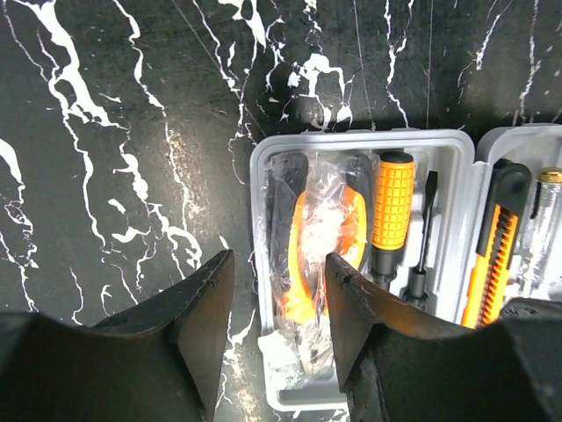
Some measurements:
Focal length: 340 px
Pixel (149, 129) and pixel (147, 323): which of them is farther from the lens? -> pixel (149, 129)
Which one is more distant from the lens: pixel (32, 251) or pixel (243, 51)? -> pixel (32, 251)
Between pixel (299, 73) and pixel (192, 354), which is further from where the shot was taken? -> pixel (299, 73)
